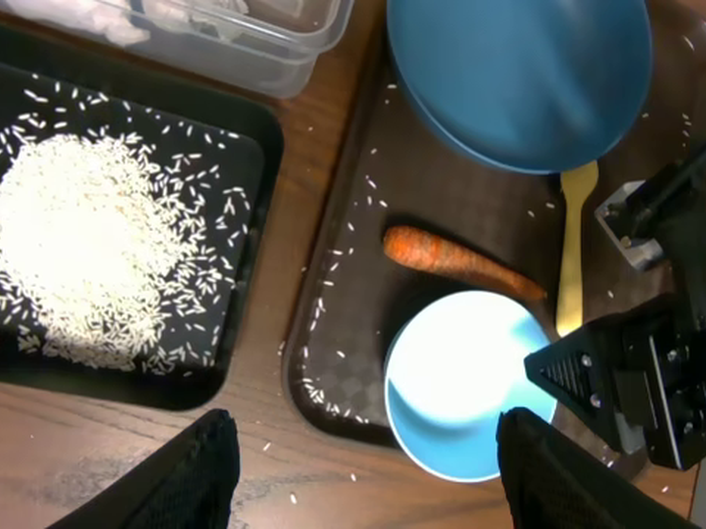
How much distance separates the camera from the point at (x=453, y=418)?
Answer:
34.0 centimetres
What is the distance between the camera and the point at (x=480, y=259)?
Answer:
33.7 centimetres
What is the depth value of the point at (x=574, y=119)?
Answer:
35.5 centimetres
Figure out whether the point at (x=693, y=491) or the point at (x=203, y=498) is nearer the camera.
Answer:
The point at (x=203, y=498)
Work out how far the point at (x=589, y=300) is from the camera's viewpoint.
Answer:
37.2 centimetres
